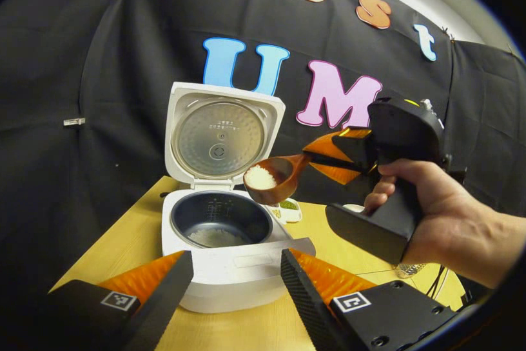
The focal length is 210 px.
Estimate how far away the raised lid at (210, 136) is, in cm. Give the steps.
Real size ~ 24.1 cm
Endpoints: (166, 131), (272, 145)
Apparent size = sqrt((272 - 166)**2 + (145 - 131)**2) = 107 px
Depth = focal length * real size / apparent size = 210 * 24.1 / 107 = 47.3 cm
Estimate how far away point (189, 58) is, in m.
0.69
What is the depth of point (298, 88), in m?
0.73
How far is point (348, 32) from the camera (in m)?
0.62
